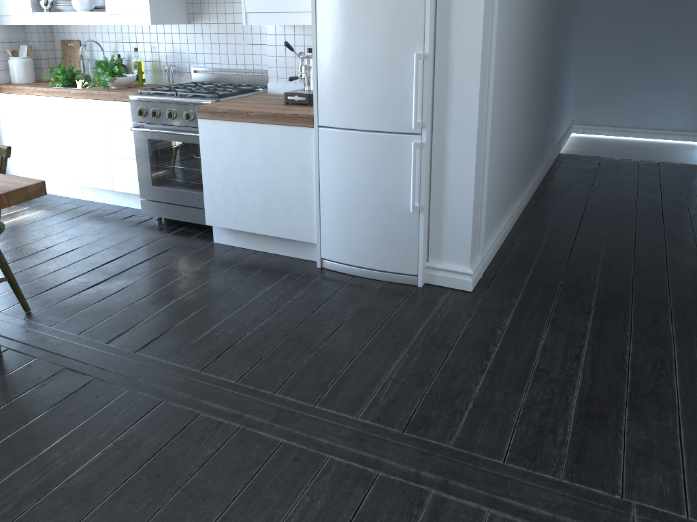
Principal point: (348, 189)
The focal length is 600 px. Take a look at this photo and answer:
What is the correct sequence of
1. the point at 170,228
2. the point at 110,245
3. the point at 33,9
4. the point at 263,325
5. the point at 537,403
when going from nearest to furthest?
the point at 537,403
the point at 263,325
the point at 110,245
the point at 170,228
the point at 33,9

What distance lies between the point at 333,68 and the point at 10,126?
3.15 meters

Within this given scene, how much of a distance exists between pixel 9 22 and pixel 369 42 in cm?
331

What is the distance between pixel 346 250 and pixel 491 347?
3.29 ft

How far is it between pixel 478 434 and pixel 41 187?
1.98 meters

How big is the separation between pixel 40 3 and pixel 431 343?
152 inches

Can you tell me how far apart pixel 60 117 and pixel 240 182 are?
6.24ft

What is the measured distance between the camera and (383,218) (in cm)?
313

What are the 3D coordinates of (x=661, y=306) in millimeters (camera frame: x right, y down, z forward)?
(1532, 572, 2936)

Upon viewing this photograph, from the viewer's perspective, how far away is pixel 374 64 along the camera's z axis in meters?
2.93

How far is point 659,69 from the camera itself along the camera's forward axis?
6716 millimetres

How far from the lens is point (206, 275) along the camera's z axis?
3320 mm

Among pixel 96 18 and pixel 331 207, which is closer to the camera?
pixel 331 207

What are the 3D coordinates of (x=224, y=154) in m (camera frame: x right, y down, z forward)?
(-0.72, -0.21, 3.51)

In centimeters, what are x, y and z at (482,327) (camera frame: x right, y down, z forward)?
(61, 63, 275)

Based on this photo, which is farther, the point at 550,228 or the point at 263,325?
the point at 550,228

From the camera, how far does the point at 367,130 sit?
3041 millimetres

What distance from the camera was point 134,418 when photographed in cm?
214

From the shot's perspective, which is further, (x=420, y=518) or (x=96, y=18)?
(x=96, y=18)

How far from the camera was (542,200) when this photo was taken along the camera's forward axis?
465 centimetres

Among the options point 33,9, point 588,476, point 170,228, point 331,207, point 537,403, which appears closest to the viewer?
point 588,476

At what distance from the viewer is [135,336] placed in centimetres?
269

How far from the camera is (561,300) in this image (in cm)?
301
